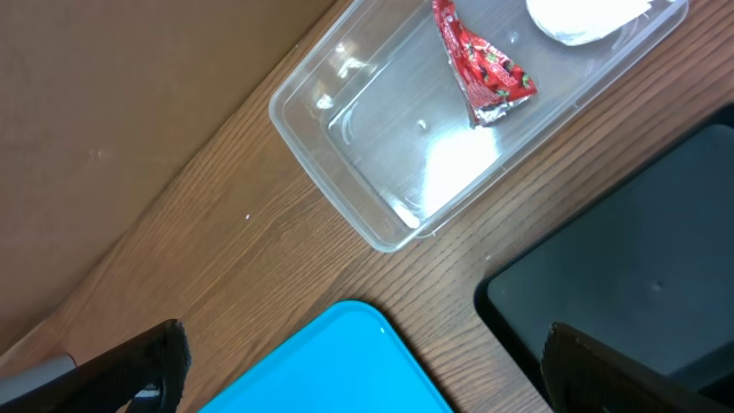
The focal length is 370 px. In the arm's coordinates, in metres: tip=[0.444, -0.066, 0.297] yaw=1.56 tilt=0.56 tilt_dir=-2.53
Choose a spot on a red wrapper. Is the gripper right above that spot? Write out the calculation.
Red wrapper: pixel (498, 86)
Going straight down, the gripper lands at: (466, 244)
Offset right in the image ~ 0.030 m
Offset up in the image ~ 0.151 m
Image right, in the arm's axes = (cos(yaw), sin(yaw)) = (cos(1.56), sin(1.56)) = (0.011, 1.000)
Image up, in the arm's axes = (-sin(yaw), cos(yaw)) = (-1.000, 0.011)
Move = offset right * image right + offset up * image up = 0.030 * (0.011, 1.000) + 0.151 * (-1.000, 0.011) = (-0.151, 0.032) m
New position = tip + move = (0.444, -0.066) + (-0.151, 0.032) = (0.293, -0.034) m
Length of the move = sqrt((-0.151)**2 + 0.032**2) = 0.154 m
Lined up (within 0.02 m)? 0.154 >= 0.02, so no
